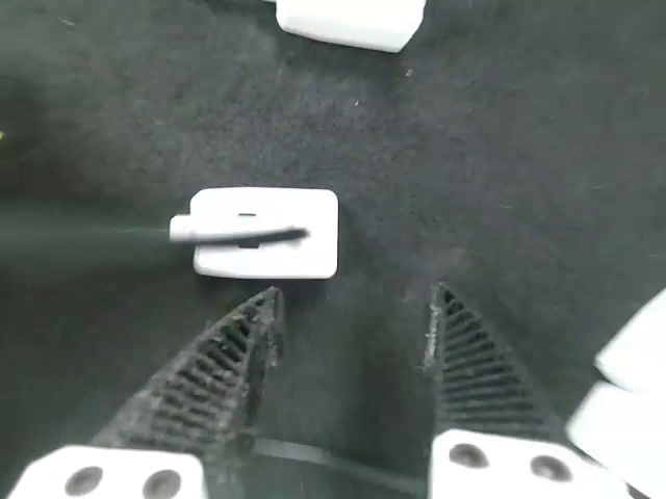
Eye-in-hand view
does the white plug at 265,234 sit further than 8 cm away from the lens yes
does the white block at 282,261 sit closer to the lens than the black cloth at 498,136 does yes
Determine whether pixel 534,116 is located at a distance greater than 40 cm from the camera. no
